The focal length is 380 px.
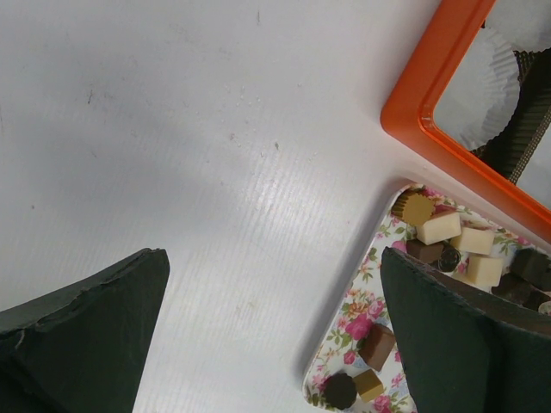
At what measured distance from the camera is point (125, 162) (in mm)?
262

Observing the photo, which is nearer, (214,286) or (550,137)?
(214,286)

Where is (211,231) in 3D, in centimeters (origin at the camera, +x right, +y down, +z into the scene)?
(-4.9, 1.9, 28.7)

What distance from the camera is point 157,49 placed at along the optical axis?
25.4cm

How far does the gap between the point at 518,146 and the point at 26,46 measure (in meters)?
0.363

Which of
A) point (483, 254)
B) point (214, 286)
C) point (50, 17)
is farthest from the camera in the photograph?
point (483, 254)

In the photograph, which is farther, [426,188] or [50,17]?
[426,188]

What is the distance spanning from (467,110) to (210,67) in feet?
0.703

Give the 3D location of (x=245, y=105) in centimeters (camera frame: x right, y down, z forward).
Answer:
(-2.2, -7.5, 27.6)

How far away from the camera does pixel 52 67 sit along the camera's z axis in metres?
0.240

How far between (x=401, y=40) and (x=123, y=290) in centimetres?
28.6

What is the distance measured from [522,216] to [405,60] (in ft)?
0.562

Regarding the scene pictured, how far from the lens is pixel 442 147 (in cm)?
27.2

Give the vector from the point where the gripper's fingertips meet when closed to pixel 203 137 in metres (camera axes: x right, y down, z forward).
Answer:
(-0.051, -0.070, 0.124)

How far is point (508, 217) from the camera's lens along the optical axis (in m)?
0.356

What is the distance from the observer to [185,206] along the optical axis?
278 millimetres

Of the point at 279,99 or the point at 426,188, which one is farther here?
the point at 426,188

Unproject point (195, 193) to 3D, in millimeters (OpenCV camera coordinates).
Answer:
(-60, -10, 278)

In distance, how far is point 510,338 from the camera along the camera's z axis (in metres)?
0.067

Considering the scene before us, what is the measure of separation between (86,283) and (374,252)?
26.2 centimetres

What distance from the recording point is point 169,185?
273 millimetres

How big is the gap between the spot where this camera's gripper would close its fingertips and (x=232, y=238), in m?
0.147

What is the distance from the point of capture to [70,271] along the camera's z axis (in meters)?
0.265

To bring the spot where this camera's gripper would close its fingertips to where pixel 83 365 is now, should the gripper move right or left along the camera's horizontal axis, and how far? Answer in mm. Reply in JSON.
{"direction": "left", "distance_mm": 44}

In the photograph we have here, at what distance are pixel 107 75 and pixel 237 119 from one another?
0.301 feet

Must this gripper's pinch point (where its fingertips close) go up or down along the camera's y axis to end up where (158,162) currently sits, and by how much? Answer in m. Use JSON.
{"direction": "up", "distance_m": 0.052}

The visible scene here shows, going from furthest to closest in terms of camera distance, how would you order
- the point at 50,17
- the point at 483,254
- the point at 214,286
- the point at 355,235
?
1. the point at 483,254
2. the point at 355,235
3. the point at 214,286
4. the point at 50,17
